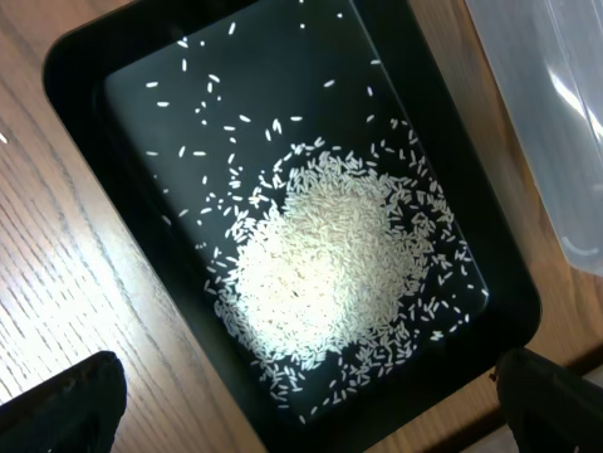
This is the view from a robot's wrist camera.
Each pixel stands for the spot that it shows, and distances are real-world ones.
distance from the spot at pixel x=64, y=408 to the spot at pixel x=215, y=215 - 17.8cm
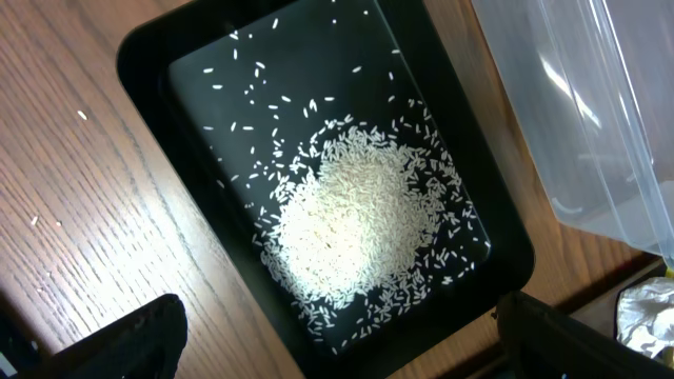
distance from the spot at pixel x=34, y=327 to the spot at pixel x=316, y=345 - 19.5cm
